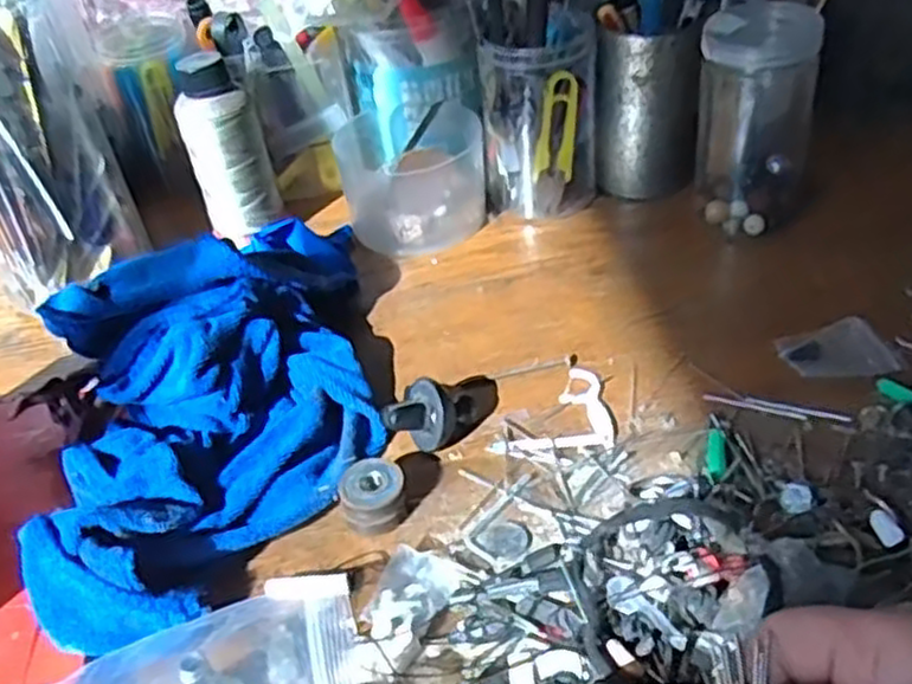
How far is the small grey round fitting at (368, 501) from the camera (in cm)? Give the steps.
Edges: (372, 458), (372, 535)
True size ≈ 3.5 cm
Size in pixels = 535 - 458 = 77 px
Focal length ≈ 860 px
Distance from the camera = focal length * true size / size in pixels = 860 * 3.5 / 77 = 39.1 cm
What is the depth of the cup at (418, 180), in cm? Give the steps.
Edges: (402, 108), (402, 257)
True size ≈ 10.2 cm
Size in pixels = 257 - 108 = 149 px
Distance from the camera = focal length * true size / size in pixels = 860 * 10.2 / 149 = 58.9 cm
